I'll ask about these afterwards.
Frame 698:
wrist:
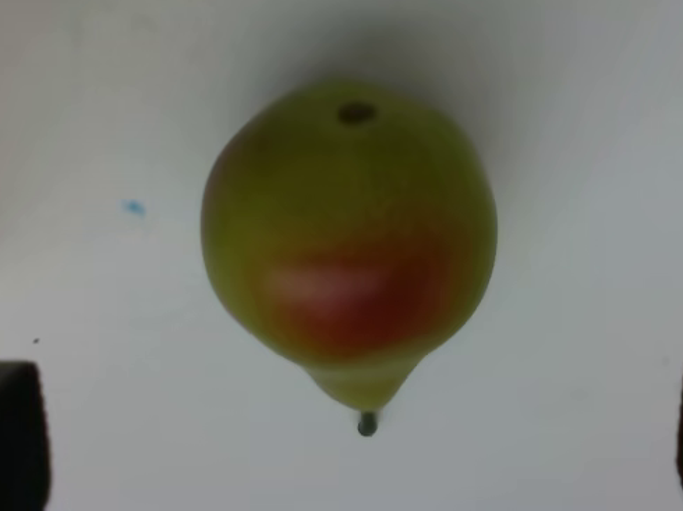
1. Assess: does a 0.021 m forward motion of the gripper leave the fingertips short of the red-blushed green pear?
yes
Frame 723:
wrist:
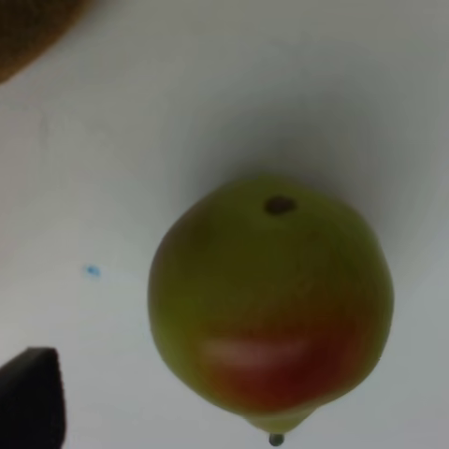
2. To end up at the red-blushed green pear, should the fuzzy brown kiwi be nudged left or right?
right
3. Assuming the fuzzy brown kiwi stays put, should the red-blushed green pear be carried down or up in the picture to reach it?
up
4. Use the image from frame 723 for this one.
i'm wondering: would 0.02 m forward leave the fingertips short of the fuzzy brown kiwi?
yes
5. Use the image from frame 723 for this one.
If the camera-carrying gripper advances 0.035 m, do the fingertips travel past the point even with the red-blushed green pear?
yes
